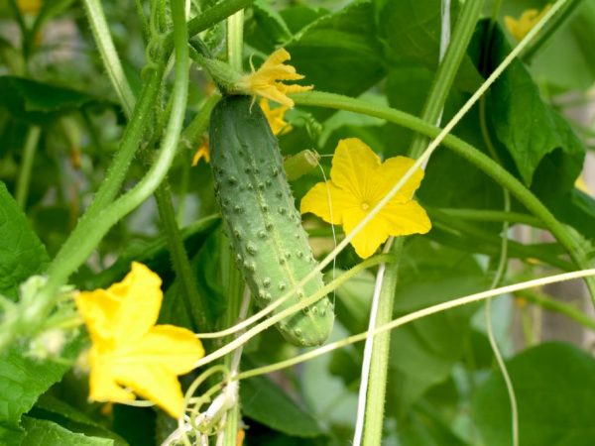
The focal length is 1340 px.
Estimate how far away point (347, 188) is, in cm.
56.4
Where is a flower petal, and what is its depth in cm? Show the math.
Location: (165, 350)
Edge pixels: (117, 352), (203, 349)
Size in pixels = √((203 − 117)² + (352 − 349)²) = 86 px
True size ≈ 2.8 cm
Depth = focal length × true size / size in pixels = 1340 × 2.8 / 86 = 43.6 cm
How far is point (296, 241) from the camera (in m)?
0.526
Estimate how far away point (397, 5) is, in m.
0.662
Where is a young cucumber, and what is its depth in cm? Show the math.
Location: (265, 217)
Edge pixels: (223, 98), (308, 344)
Size in pixels = √((308 − 223)² + (344 − 98)²) = 260 px
True size ≈ 10.2 cm
Depth = focal length × true size / size in pixels = 1340 × 10.2 / 260 = 52.6 cm
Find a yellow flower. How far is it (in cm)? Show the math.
Location: (136, 344)
Edge pixels: (112, 284), (172, 415)
Size in pixels = √((172 − 112)² + (415 − 284)²) = 144 px
True size ≈ 4.6 cm
Depth = focal length × true size / size in pixels = 1340 × 4.6 / 144 = 42.8 cm
